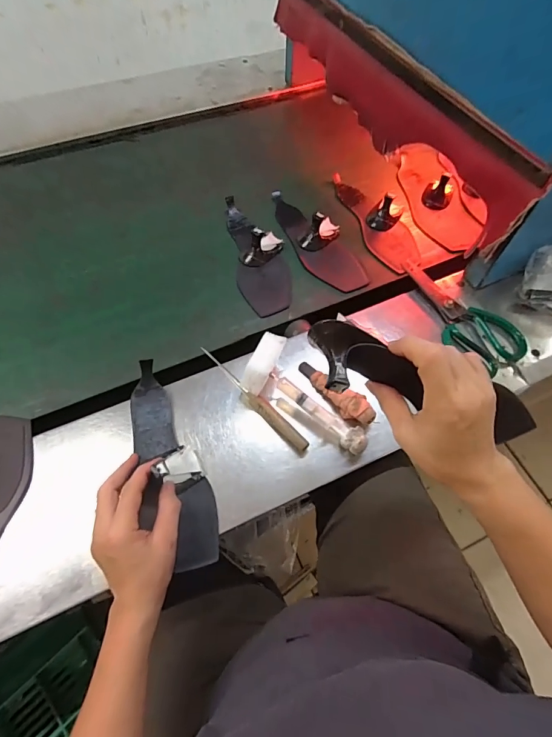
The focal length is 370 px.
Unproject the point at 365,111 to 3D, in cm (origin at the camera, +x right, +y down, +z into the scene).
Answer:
(15.0, -42.6, 62.4)

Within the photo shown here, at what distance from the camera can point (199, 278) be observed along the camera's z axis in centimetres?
61.1

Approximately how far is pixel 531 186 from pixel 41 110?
0.883 meters

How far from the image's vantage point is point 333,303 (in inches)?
22.84

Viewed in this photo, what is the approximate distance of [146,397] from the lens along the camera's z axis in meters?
0.463

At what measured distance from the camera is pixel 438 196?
68.5 cm

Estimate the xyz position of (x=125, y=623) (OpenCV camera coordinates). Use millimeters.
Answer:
(-134, 228, 335)

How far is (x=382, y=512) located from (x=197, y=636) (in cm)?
25.8

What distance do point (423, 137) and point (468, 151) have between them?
0.272 feet

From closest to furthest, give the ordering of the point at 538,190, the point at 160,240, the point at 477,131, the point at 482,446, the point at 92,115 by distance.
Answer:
the point at 482,446
the point at 538,190
the point at 477,131
the point at 160,240
the point at 92,115

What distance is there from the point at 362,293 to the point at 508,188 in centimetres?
22.2

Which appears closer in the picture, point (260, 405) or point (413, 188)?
point (260, 405)

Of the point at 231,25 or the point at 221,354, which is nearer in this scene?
the point at 221,354

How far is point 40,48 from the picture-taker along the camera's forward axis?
1.430m

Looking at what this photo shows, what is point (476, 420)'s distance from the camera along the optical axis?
27.9cm

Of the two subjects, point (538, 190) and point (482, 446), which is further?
point (538, 190)

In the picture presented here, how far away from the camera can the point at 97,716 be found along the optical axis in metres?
0.308

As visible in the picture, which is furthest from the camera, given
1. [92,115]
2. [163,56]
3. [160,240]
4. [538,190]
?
[163,56]

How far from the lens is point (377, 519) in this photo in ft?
1.467

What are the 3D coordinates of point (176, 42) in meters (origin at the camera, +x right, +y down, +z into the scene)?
(-0.408, -1.334, 1.535)

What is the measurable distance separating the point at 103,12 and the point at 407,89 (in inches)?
60.33

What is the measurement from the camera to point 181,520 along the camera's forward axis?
16.01 inches

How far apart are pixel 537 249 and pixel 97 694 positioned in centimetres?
72.9
